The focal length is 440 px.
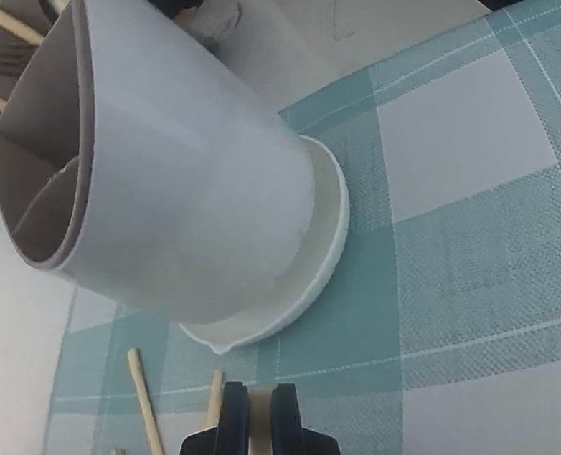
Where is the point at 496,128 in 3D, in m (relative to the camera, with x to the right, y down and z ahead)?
(0.090, -0.043, 0.167)

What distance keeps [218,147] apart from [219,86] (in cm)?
2.5

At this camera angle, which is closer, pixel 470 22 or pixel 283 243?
pixel 283 243

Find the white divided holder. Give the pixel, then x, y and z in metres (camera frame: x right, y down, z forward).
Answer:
(176,157), at (-0.032, -0.022, 0.134)

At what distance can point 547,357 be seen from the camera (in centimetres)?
11.6

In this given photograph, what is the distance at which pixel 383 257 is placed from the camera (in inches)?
7.01

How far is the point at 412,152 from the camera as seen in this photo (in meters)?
0.19

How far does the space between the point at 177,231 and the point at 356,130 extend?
0.400ft

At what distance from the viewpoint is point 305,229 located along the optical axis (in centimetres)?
17.6

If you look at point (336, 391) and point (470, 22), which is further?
point (470, 22)

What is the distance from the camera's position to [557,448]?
10.0cm

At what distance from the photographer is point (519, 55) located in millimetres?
174

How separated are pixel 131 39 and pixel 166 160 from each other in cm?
4.1

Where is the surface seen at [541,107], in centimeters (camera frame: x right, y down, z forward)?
(10.7, -5.3, 15.5)

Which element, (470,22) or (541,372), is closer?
(541,372)

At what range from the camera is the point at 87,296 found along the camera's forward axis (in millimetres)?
345

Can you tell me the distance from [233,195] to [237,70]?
4.228 feet

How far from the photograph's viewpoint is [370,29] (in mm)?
990
